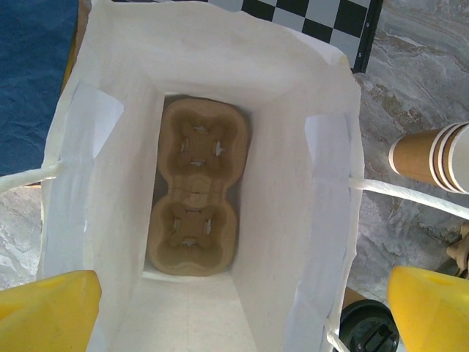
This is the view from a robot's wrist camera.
Prompt: To keep a napkin apart from the paper bag at (322, 183), which side of the photo, left or right, should it be placed on?
Response: left

Prompt: When listing objects in order starting from the image's left edge, does the black lid at (370, 331) come before or after the gripper?
Response: after

Prompt: If you guide a person facing the camera toward the paper bag at (322, 183) by clock directions, with 12 straight ahead, is it closer to 3 o'clock or 9 o'clock?
Response: 9 o'clock

